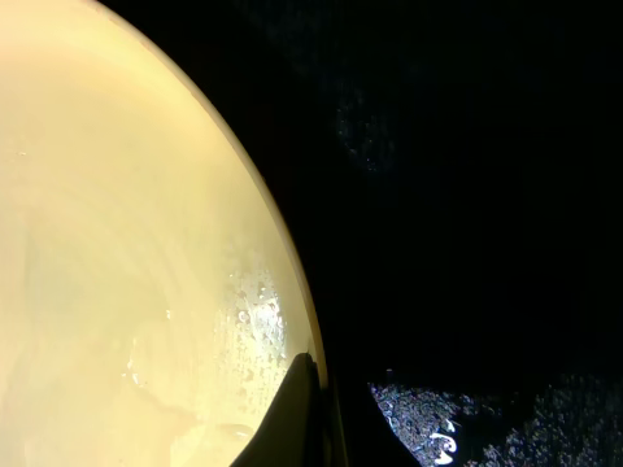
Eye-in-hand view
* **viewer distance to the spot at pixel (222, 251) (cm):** 11
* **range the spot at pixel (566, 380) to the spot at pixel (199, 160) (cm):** 10
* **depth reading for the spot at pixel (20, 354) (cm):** 13
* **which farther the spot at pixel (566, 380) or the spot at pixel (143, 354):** spot at pixel (143, 354)
